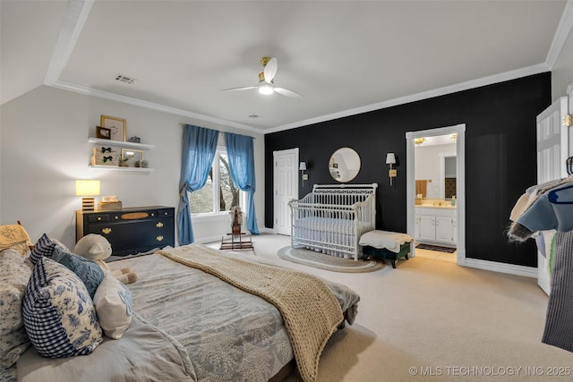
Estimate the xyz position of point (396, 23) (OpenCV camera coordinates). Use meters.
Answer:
(1.00, -1.52, 2.36)

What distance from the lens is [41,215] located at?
3.55 meters

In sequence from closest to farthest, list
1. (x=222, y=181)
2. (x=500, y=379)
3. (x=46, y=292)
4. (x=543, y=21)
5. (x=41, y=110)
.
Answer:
(x=46, y=292) < (x=500, y=379) < (x=543, y=21) < (x=41, y=110) < (x=222, y=181)

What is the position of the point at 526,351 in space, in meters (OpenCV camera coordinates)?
(1.77, 1.18, 1.91)

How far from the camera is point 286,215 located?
640 centimetres

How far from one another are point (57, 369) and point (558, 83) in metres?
4.71

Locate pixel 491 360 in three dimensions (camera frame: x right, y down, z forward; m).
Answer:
(1.44, 1.18, 1.82)

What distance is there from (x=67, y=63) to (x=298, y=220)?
3958mm

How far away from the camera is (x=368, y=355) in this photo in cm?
188

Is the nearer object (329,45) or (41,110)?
(329,45)

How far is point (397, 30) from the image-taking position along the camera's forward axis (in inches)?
97.2

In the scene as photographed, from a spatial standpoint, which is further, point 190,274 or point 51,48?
point 51,48

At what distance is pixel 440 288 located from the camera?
10.1 feet

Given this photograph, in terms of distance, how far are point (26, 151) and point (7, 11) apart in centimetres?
272

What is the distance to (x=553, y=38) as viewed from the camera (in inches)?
103

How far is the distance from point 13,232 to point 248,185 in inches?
169

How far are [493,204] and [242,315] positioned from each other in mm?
3901

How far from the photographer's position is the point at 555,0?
82.1 inches

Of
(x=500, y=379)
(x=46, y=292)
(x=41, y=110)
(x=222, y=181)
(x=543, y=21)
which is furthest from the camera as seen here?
(x=222, y=181)

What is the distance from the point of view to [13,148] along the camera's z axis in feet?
11.0

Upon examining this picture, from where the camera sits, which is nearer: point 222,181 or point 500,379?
point 500,379

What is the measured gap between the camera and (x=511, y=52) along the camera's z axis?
2.90m

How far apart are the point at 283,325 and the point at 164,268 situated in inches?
46.1
